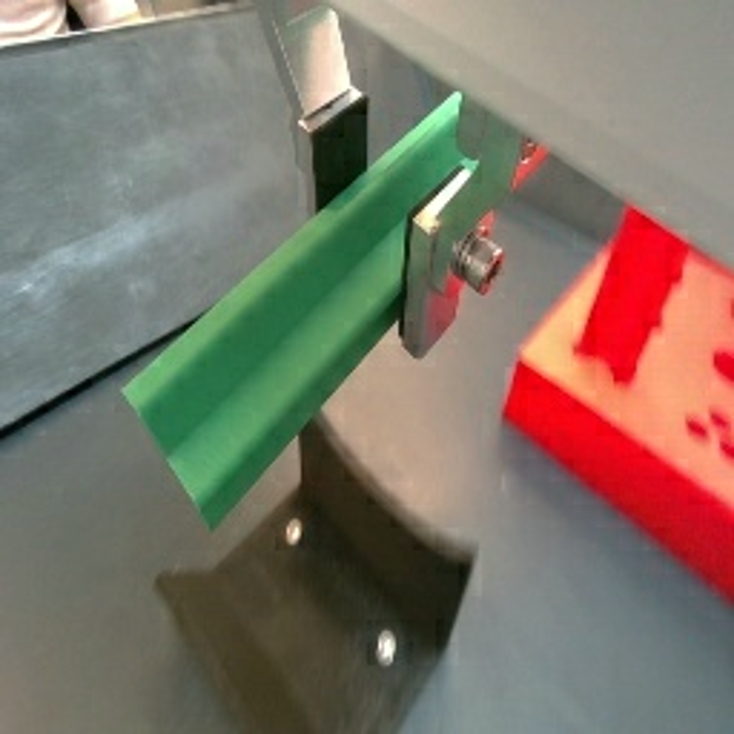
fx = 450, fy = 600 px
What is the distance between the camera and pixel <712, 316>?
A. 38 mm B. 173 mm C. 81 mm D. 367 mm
D.
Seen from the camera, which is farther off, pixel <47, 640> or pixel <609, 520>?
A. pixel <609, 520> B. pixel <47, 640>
A.
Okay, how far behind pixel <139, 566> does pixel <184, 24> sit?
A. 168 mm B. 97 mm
A.
